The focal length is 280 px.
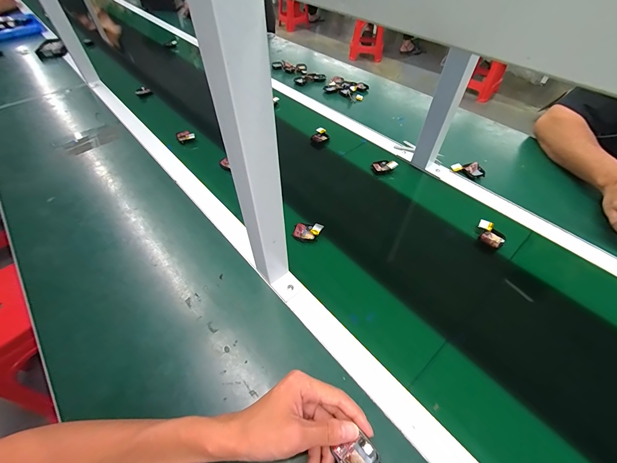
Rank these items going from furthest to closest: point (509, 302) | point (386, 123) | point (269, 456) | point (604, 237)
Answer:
point (386, 123), point (509, 302), point (604, 237), point (269, 456)

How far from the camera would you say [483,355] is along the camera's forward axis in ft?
2.061

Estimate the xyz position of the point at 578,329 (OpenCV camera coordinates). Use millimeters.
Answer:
(502, 181, 518)

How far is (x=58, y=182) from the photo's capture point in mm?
594

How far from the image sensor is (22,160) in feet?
2.189

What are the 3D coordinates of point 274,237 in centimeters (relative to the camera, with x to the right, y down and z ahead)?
(-4.6, 0.9, 38.0)

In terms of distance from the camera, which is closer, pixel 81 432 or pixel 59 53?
pixel 81 432

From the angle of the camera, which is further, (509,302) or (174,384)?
(509,302)

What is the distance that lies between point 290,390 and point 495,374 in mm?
542

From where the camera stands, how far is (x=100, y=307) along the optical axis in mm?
426

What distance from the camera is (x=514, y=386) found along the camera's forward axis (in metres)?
0.564

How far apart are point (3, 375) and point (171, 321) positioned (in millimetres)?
693

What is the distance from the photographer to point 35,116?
75.5cm

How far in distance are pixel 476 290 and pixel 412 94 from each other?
617 millimetres

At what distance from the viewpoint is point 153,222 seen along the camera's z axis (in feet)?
1.765

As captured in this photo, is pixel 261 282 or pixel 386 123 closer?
pixel 261 282

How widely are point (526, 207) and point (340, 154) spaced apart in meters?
0.420

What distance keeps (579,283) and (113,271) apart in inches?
30.80

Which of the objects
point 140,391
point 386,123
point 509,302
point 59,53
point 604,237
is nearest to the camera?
point 140,391

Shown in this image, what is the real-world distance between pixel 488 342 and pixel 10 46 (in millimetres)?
1871

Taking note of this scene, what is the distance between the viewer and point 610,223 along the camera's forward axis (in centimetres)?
50.9

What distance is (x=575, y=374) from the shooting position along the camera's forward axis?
503 millimetres

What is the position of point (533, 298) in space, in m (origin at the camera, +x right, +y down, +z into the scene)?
(0.473, 0.140, 0.588)
